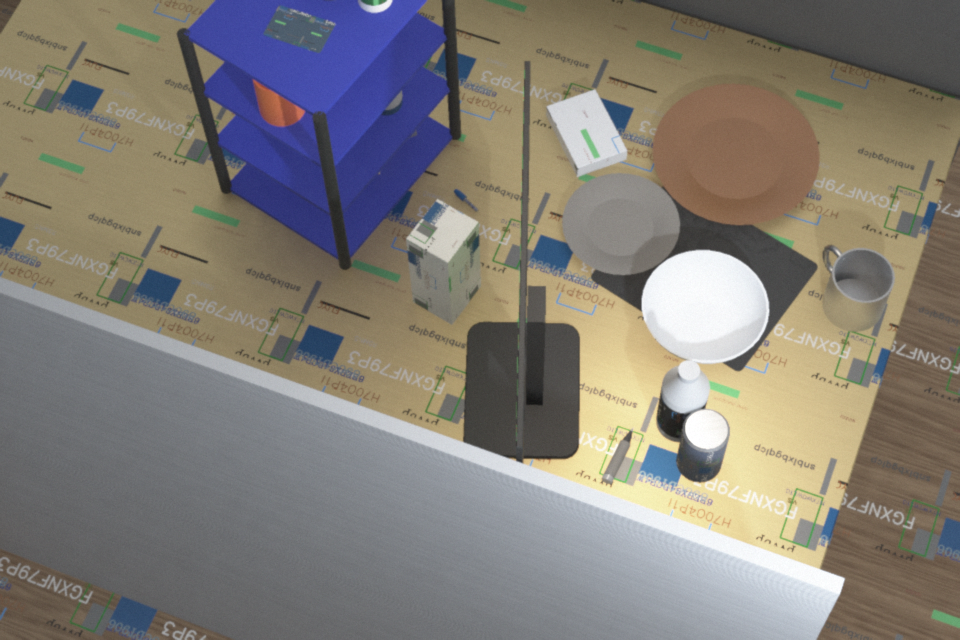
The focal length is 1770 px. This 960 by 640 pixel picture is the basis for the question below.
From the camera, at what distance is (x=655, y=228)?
274.9cm

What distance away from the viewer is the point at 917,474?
11.694 ft

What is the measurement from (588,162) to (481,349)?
1.176ft

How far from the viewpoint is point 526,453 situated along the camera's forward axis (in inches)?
101.51

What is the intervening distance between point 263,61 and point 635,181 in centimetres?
66.4

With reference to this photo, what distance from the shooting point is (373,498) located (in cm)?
238.7

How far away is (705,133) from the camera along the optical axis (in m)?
2.828

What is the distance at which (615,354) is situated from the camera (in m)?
2.659

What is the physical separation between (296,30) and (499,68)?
54.3 centimetres

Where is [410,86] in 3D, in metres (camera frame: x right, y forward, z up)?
(-0.106, 2.714, 0.357)

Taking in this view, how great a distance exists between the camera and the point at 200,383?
2255 mm

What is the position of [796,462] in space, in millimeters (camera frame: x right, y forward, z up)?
(459, 2575, -207)

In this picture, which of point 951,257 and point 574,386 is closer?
point 574,386

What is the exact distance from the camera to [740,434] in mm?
2597

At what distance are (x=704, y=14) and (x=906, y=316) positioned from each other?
42.06 inches

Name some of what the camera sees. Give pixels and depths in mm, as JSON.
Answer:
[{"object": "bottle", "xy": [680, 398], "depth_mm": 2477}, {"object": "plate", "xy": [736, 154], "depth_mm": 2809}]

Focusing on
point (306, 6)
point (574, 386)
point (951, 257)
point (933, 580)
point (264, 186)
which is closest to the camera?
point (306, 6)

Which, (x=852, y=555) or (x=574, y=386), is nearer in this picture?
(x=574, y=386)
